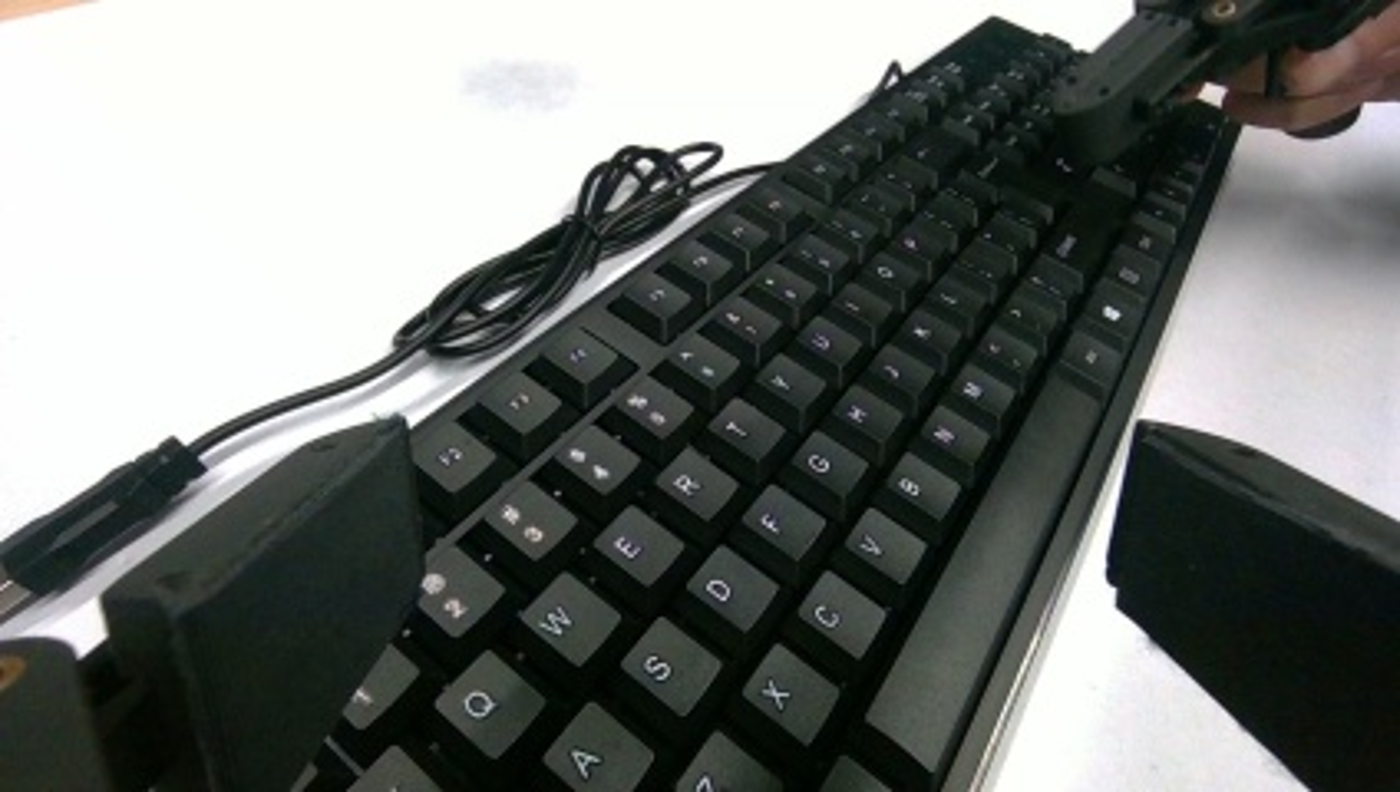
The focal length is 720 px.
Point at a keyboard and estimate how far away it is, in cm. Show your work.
Pixel: (761, 486)
Endpoints: (518, 351), (1065, 565)
Span in the image = √((1065 − 518)² + (565 − 351)²) = 587 px
Real span ≈ 13.3 cm
Depth = focal length × real span ÷ span in the image = 720 × 13.3 ÷ 587 = 16.3 cm
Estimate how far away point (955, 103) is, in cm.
29.3
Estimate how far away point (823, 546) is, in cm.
14.9
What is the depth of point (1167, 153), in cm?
29.0
